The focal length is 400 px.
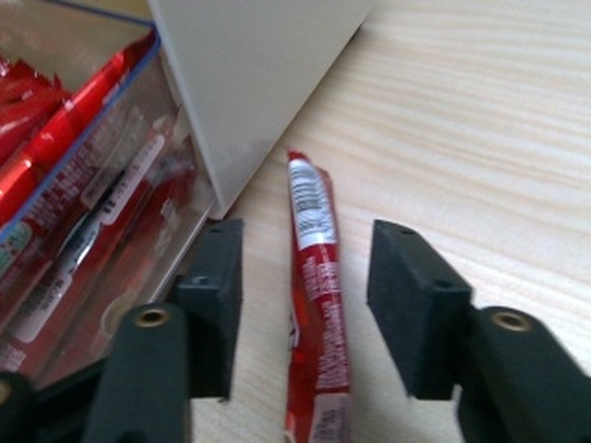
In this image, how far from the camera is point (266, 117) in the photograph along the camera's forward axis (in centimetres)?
13.3

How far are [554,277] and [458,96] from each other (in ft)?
0.297

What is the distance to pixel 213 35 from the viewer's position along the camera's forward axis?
92mm

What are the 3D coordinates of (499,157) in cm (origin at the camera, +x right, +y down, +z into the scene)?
(8.1, -2.6, 16.6)

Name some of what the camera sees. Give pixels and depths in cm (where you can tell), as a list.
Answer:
- clear drawer [74,216]
- single red stick packet [313,213]: 13.0 cm

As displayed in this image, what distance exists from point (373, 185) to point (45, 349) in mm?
122

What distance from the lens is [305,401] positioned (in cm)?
10.6

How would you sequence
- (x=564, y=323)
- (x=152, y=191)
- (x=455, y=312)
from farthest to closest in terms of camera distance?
(x=564, y=323), (x=152, y=191), (x=455, y=312)

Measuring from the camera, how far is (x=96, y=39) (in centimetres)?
9.4

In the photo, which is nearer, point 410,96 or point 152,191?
point 152,191

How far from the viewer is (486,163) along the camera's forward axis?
6.49 inches

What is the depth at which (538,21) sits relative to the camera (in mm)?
215

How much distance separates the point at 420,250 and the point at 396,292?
0.033 ft

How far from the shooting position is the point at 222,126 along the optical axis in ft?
0.360

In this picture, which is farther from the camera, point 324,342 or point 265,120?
point 265,120

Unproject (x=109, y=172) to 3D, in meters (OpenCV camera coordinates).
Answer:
(-0.041, -0.011, 0.085)

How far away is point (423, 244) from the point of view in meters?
0.087

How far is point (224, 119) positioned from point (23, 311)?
67mm
